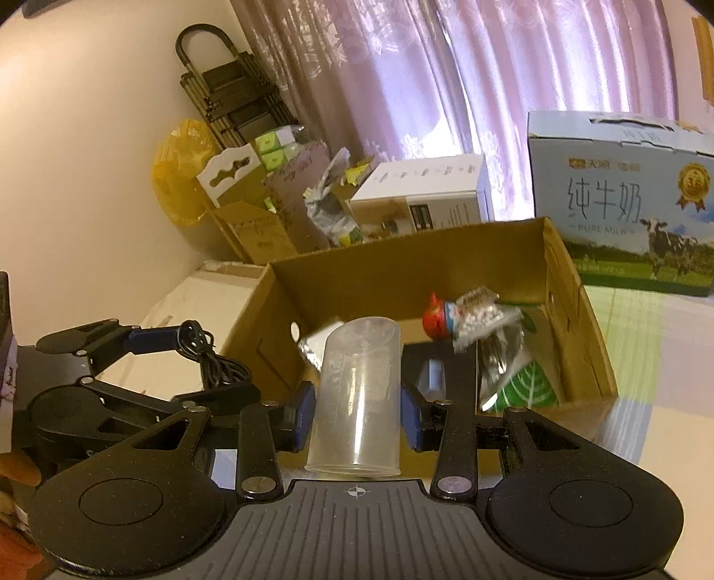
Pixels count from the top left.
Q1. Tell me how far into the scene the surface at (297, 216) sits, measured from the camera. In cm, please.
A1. Around 110.9 centimeters.

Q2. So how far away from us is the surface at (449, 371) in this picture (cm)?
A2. The depth is 30.1 centimeters.

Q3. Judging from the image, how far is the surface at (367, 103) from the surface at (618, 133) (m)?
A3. I'd say 1.326 meters.

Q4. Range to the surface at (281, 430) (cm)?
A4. 9.1 centimeters or so.

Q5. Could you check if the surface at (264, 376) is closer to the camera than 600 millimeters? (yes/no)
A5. yes

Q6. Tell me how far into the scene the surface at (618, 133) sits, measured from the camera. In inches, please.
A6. Estimated at 8.9 inches.

